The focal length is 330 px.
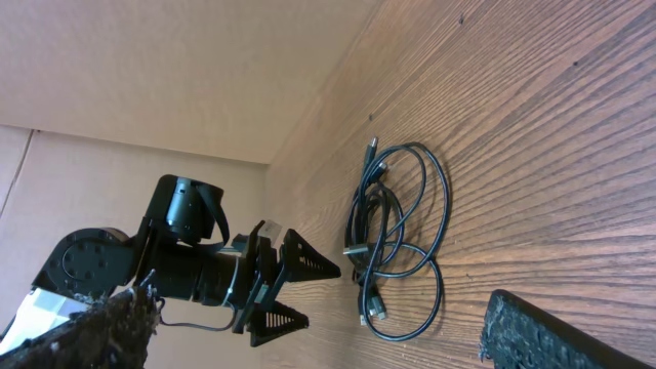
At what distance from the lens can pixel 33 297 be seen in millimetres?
293

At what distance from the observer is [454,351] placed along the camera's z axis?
295 millimetres

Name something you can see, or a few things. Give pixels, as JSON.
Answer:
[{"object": "cables", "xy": [395, 236]}]

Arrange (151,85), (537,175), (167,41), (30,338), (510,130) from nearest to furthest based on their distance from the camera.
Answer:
(537,175)
(510,130)
(30,338)
(167,41)
(151,85)

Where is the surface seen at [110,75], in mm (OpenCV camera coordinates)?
(-419, -210, 643)

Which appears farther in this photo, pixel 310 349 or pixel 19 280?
pixel 19 280

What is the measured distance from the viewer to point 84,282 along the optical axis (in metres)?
0.314

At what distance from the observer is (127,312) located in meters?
0.079

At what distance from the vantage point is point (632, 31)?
0.193 meters

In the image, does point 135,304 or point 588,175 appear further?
point 588,175

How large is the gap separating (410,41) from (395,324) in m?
0.335

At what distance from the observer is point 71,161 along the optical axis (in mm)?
959

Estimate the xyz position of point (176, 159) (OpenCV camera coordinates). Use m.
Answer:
(-0.472, -0.075, 1.056)

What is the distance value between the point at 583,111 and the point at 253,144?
0.814m

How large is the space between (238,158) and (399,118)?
727mm

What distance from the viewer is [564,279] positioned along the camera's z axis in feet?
0.707

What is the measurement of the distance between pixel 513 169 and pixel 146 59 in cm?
62.2

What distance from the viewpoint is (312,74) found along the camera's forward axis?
64.3 centimetres
